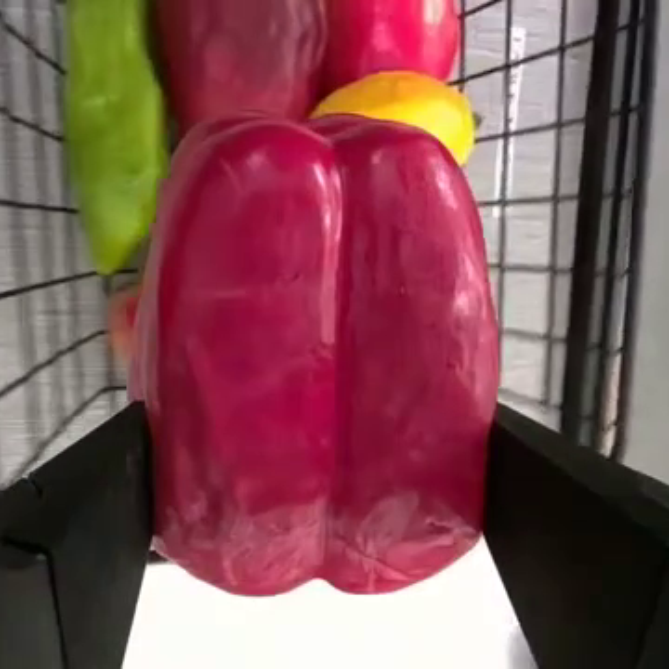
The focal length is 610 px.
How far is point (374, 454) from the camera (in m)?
0.089
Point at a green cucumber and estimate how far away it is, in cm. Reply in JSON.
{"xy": [112, 131], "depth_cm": 23.1}
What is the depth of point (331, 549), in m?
0.094
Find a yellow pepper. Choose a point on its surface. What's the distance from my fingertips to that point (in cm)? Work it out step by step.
Where the fingertips would meet: at (331, 437), depth ≈ 10.9 cm
Yellow pepper: at (396, 101), depth ≈ 23.2 cm
Forward = object depth - fingertip depth = 23.2 - 10.9 = 12.3 cm
Right of the fingertips ≈ 3.7 cm
Down from the fingertips ≈ -10.7 cm
Straight-line distance = √(forward² + right² + down²) = √(12.3² + 3.7² + (-10.7)²) = 16.7 cm
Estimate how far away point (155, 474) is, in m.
0.092
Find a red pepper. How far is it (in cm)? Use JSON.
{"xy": [322, 354], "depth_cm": 8.6}
